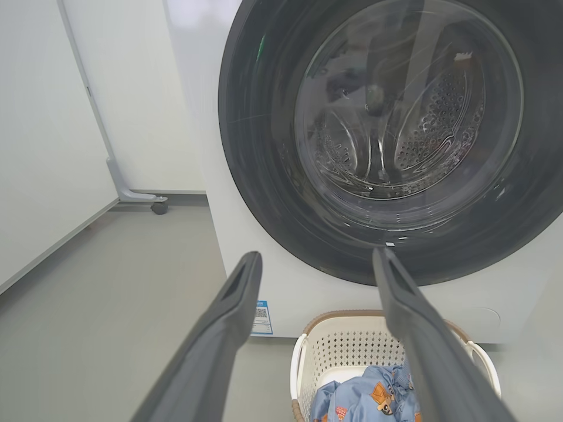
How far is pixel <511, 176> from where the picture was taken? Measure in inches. 14.0 inches
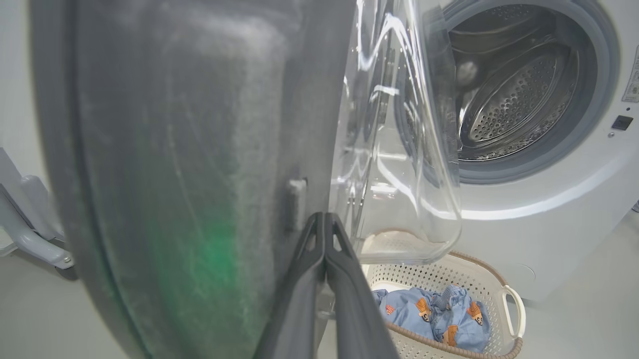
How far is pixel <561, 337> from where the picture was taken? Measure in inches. 20.7 inches
